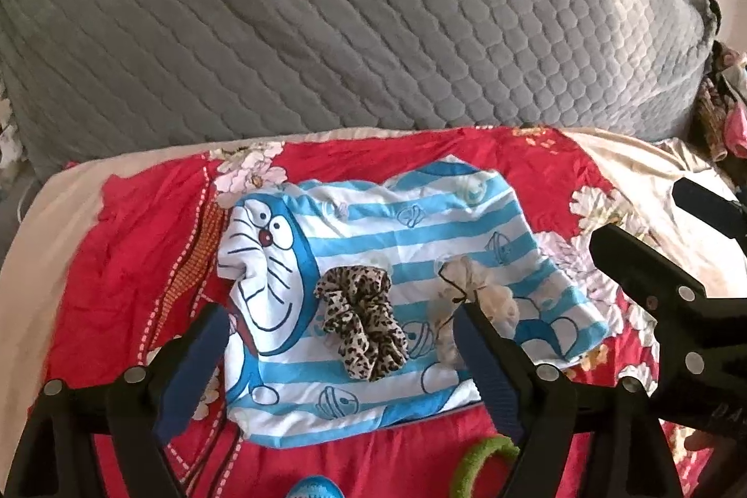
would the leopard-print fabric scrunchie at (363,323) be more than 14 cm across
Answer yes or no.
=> No
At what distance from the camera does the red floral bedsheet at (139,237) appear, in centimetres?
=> About 34 cm from the camera.
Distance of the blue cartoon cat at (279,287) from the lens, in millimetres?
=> That's 309 mm.
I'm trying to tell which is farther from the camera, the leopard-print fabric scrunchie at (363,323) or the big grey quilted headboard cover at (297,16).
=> The big grey quilted headboard cover is the farther one.
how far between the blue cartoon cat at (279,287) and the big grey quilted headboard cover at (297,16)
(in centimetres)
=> approx 38 cm
